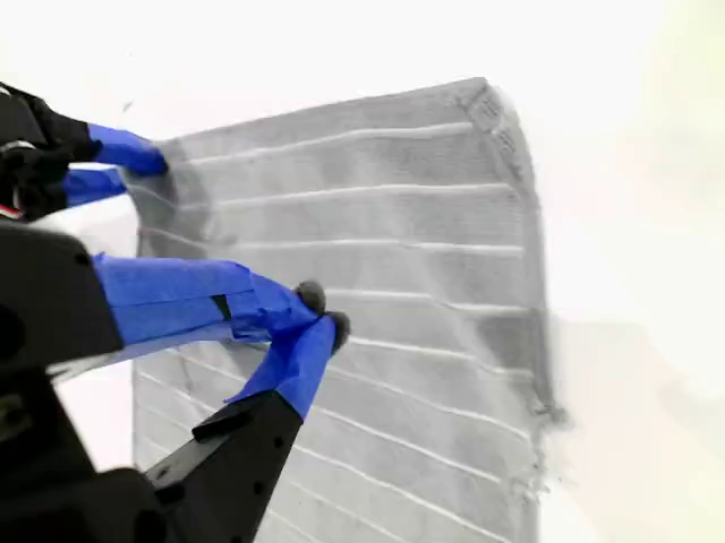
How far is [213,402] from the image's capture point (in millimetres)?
322

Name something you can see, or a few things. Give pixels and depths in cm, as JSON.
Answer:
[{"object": "towel", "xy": [419, 283], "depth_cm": 22.9}]

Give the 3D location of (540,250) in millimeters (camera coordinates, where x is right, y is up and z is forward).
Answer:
(67, 8, 198)

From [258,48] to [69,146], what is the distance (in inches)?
4.69

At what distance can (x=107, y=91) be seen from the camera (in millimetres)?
375

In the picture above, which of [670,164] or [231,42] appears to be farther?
[231,42]

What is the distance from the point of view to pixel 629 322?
0.18 metres

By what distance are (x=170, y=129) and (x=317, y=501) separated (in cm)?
24.1

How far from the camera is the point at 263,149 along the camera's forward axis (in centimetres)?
28.1

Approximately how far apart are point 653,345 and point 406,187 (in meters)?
0.12

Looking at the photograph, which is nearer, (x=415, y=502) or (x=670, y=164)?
(x=670, y=164)

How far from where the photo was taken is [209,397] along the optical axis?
1.063 ft

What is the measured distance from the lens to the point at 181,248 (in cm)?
33.7

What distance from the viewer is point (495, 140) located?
205mm

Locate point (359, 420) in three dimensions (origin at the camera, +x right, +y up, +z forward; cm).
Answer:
(-0.3, -7.4, 25.5)

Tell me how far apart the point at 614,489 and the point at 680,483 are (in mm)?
22

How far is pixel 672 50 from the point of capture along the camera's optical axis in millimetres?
169

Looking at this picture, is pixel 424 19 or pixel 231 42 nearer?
pixel 424 19
